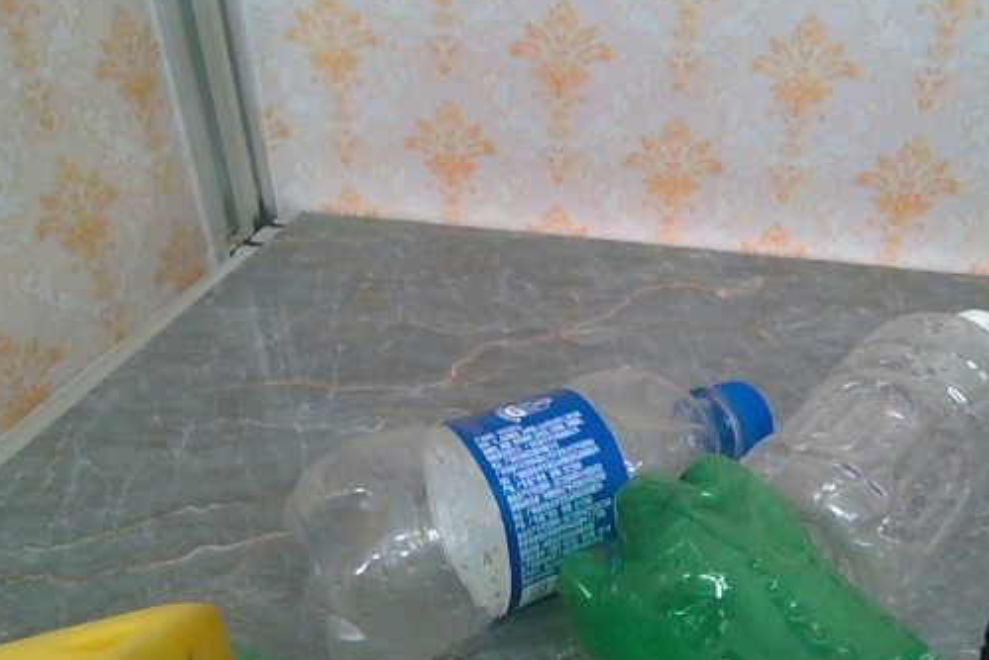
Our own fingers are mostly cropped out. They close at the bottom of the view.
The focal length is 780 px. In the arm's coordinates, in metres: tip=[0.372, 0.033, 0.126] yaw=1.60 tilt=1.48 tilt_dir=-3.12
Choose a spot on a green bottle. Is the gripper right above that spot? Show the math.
Green bottle: at (766, 639)
Where the gripper would land: below the picture
Gap right in the picture ≈ 0.038 m
Gap up in the picture ≈ 0.046 m
Picture right, in the arm's axes = (cos(yaw), sin(yaw)) = (cos(1.60), sin(1.60)) = (-0.029, 1.000)
Picture up, in the arm's axes = (-sin(yaw), cos(yaw)) = (-1.000, -0.029)
Move = gap right × picture right + gap up × picture up = 0.038 × (-0.029, 1.000) + 0.046 × (-1.000, -0.029) = (-0.047, 0.037) m
New position = tip + move = (0.372, 0.033) + (-0.047, 0.037) = (0.325, 0.070) m
Distance to move = √((-0.047)² + 0.037²) = 0.060 m
Lined up (within 0.02 m)? 0.060 ≥ 0.02, so no
